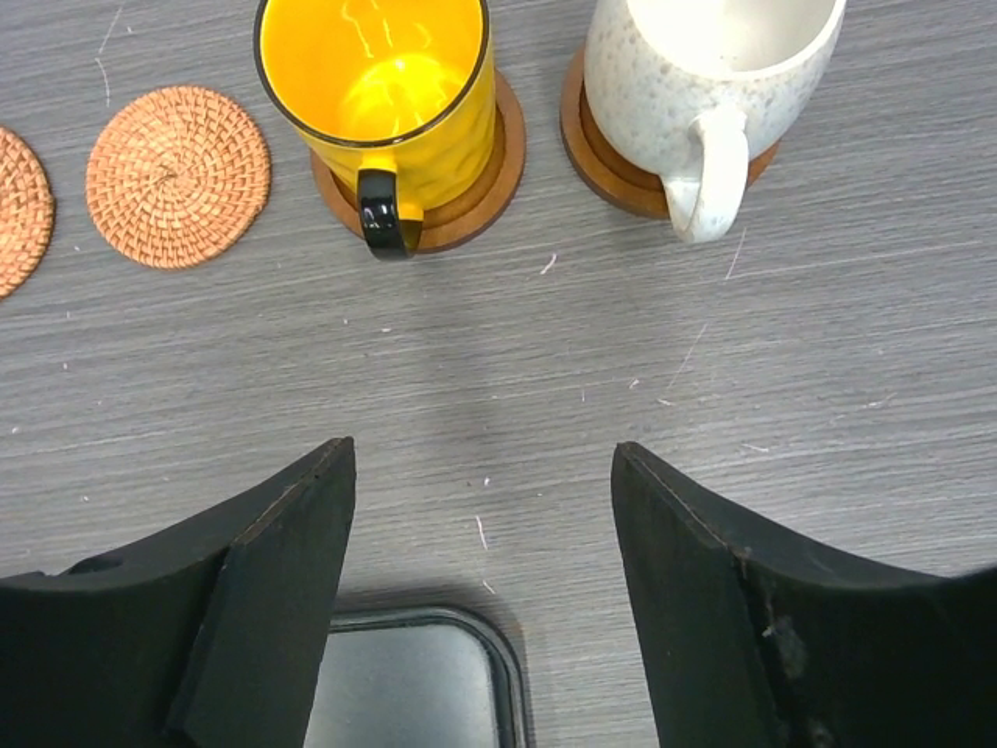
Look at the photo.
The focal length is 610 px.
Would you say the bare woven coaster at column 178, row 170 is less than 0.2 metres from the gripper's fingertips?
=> Nope
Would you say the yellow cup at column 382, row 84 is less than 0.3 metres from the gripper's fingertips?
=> Yep
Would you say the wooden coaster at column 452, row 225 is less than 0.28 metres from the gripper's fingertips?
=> Yep
